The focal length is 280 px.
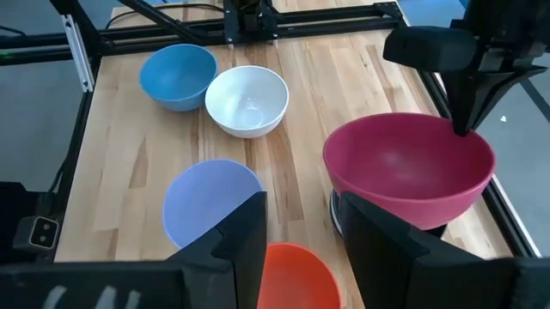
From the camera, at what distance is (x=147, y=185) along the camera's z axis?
497mm

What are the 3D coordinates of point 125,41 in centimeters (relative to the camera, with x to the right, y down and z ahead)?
(-37.6, -27.8, 66.9)

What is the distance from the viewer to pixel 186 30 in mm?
638

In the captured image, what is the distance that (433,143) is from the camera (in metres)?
0.317

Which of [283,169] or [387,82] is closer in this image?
[283,169]

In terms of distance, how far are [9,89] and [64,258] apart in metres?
1.611

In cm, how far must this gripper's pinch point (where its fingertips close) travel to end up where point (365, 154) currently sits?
24.3

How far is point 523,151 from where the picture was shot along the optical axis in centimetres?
155.0

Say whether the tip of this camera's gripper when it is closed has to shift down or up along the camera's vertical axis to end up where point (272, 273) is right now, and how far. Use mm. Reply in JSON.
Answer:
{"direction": "down", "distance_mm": 152}

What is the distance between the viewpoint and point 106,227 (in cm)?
46.0

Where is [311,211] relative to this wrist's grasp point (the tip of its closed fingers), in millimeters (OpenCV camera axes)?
(43, 76, 364)

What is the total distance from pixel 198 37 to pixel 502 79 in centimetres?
60.7

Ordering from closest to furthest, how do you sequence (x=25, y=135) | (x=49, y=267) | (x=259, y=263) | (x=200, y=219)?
(x=49, y=267) → (x=259, y=263) → (x=200, y=219) → (x=25, y=135)

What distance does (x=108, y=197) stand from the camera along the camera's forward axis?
485 millimetres

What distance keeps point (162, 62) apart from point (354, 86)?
0.409 metres

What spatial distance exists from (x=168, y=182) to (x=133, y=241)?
11.1cm

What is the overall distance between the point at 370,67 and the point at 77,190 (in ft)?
2.126

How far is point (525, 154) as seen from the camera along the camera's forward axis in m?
1.541

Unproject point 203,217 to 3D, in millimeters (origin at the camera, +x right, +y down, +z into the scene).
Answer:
(-120, 97, 436)

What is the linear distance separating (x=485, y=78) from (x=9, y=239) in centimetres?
80.5

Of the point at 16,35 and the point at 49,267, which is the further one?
the point at 16,35

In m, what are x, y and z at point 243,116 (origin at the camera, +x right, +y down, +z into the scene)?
(-0.072, -0.079, 0.555)

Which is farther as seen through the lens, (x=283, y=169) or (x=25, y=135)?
(x=25, y=135)

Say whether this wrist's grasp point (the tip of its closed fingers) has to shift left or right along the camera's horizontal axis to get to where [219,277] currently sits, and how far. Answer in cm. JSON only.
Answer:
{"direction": "left", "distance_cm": 2.1}

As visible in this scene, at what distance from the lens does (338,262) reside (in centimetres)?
43.4

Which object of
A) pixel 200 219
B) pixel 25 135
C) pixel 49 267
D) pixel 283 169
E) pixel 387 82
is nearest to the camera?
pixel 49 267

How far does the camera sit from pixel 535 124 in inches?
64.47
